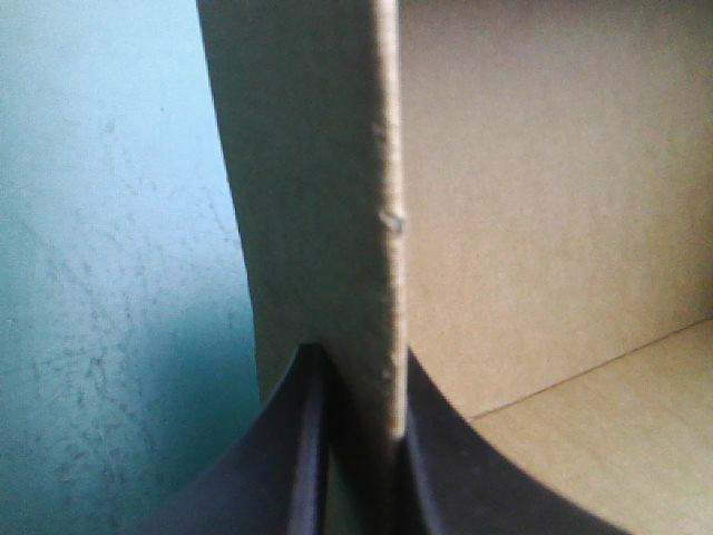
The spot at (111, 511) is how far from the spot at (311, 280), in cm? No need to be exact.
My estimate is 23 centimetres.
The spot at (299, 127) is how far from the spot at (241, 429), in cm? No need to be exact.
My estimate is 25 centimetres.
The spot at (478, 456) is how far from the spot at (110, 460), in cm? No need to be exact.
My estimate is 26 centimetres.
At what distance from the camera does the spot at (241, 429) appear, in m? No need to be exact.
0.31 metres or so.
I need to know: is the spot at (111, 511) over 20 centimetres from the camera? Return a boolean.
true
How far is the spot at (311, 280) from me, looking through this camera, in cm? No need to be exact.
11 centimetres from the camera.
